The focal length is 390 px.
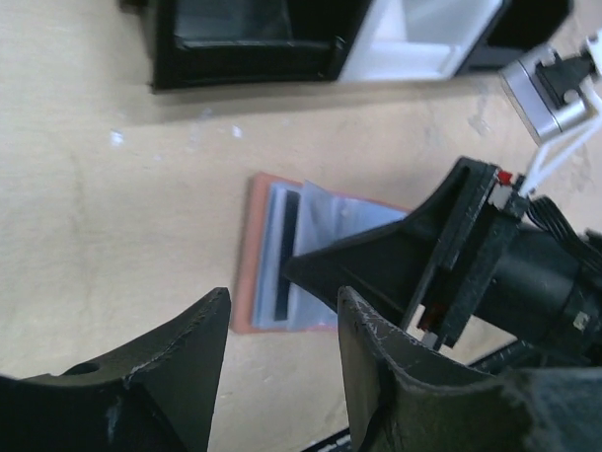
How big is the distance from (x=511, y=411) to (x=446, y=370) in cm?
3.5

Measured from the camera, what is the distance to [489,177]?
0.161 metres

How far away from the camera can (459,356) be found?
0.385m

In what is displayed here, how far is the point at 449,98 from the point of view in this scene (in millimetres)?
365

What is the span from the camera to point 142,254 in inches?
8.50

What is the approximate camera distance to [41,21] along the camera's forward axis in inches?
7.39

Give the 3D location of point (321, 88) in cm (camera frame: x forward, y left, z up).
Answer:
(28.1, -1.5, 10.1)

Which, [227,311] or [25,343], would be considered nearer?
[227,311]

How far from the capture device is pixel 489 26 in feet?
0.917

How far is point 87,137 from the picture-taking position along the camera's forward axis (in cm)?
19.9

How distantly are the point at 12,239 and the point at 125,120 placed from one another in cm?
8.1

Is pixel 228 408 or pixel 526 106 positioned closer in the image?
pixel 526 106

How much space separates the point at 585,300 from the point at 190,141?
0.220 meters

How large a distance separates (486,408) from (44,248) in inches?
8.28

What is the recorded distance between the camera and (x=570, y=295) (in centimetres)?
17.2

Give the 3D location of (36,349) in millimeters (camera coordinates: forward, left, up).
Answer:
(189, 132, -61)

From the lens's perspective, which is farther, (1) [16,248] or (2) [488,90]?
(2) [488,90]

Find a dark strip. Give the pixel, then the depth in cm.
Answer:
(291, 227), 26.1 cm
